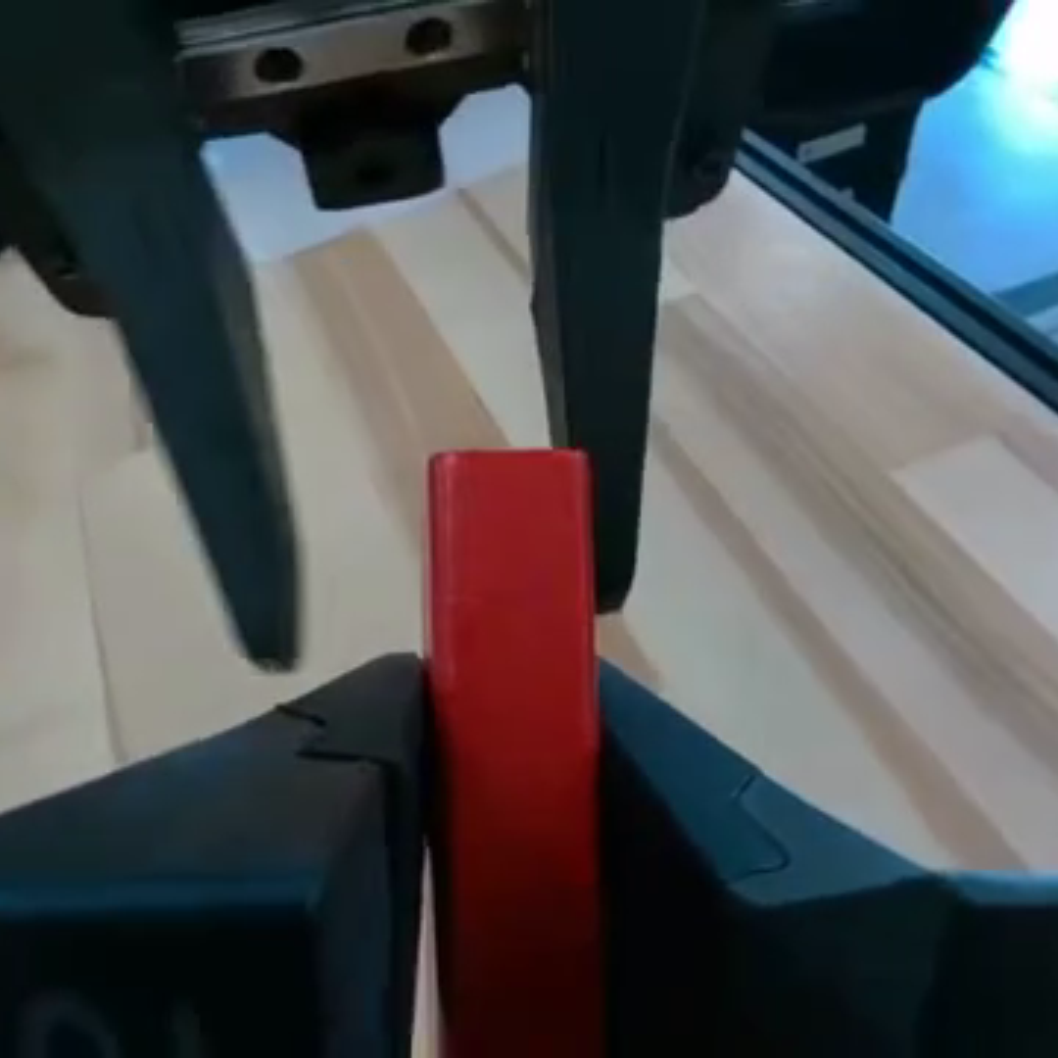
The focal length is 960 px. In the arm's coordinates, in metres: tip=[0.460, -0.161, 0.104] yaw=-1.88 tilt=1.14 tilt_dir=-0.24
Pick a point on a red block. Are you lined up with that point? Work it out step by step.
Red block: at (509, 498)
Going straight down, the gripper lands at: (485, 705)
Error right in the picture: about 0.005 m
Error up in the picture: about -0.002 m
Picture right, in the arm's axes = (cos(yaw), sin(yaw)) = (cos(-1.88), sin(-1.88)) = (-0.304, -0.953)
Picture up, in the arm's axes = (-sin(yaw), cos(yaw)) = (0.953, -0.304)
Move = error right * picture right + error up * picture up = 0.005 * (-0.304, -0.953) + (-0.002) * (0.953, -0.304) = (-0.003, -0.004) m
Goal = tip + move = (0.460, -0.161) + (-0.003, -0.004) = (0.457, -0.165) m
Length of the move = sqrt((-0.003)^2 + (-0.004)^2) = 0.005 m
Lined up (within 0.02 m)? 0.005 < 0.02, so yes
